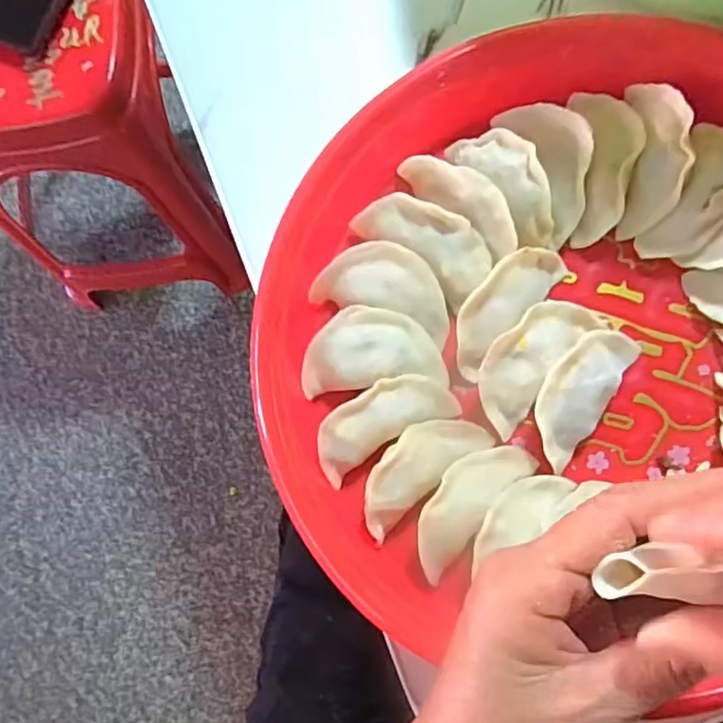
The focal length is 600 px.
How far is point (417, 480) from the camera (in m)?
0.274
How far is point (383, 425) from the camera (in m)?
0.282
